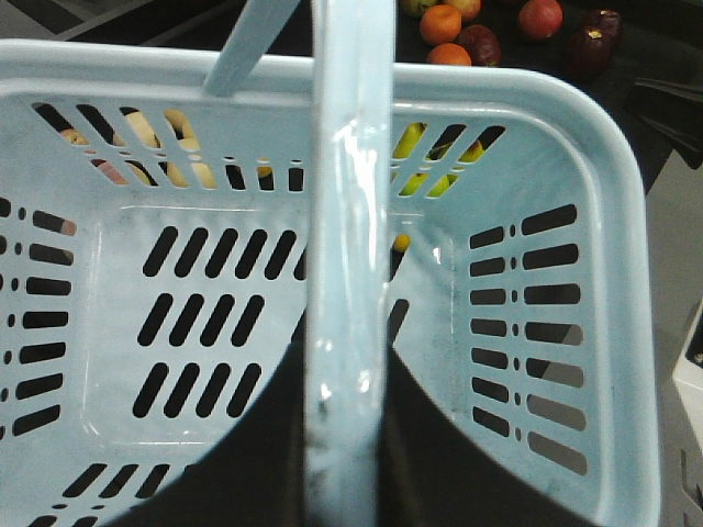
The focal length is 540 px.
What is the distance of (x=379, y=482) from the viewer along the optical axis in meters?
0.081

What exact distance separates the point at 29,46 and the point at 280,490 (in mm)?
183

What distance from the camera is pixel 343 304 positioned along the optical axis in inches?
3.50

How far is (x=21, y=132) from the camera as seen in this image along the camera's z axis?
0.734 feet

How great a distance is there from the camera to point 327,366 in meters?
0.086

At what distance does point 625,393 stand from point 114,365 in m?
0.258

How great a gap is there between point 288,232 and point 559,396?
177mm

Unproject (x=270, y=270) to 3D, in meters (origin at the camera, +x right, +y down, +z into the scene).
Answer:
(-0.041, 0.017, 0.328)

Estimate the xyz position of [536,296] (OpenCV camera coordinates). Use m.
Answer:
(0.093, 0.026, 0.256)

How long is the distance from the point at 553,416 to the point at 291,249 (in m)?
0.169

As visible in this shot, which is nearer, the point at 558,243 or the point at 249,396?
the point at 558,243

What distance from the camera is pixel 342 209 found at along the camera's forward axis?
0.302 ft

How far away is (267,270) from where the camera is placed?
0.328m

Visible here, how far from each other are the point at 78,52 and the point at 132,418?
0.207 m

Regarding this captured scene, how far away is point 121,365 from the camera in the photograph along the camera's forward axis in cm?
31.2

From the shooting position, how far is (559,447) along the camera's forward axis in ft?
0.764

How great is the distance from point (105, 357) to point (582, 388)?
24.8cm

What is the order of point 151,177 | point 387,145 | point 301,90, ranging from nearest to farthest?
point 387,145, point 301,90, point 151,177

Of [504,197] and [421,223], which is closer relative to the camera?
[504,197]

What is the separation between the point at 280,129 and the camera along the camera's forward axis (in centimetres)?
22.9

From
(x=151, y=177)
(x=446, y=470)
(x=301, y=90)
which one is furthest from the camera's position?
(x=151, y=177)

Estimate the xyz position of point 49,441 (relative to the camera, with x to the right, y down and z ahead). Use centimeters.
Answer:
(-14.6, 10.2, 27.9)

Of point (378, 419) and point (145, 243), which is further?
point (145, 243)
